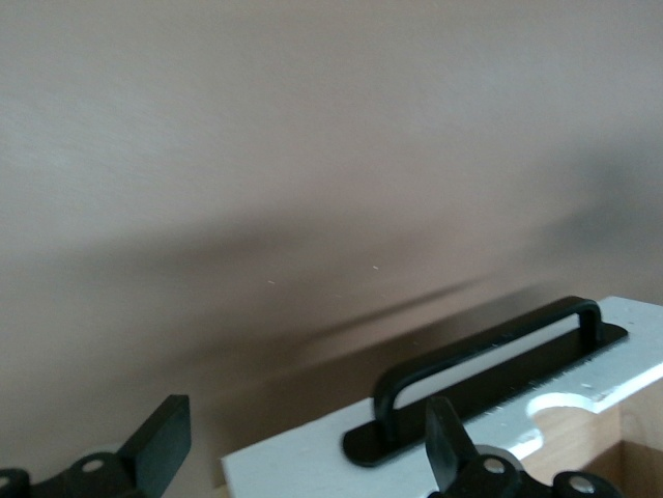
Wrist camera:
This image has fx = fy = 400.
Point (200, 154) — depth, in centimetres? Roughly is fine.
29 centimetres

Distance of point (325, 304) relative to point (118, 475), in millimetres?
253 millimetres

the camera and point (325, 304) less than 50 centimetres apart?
yes

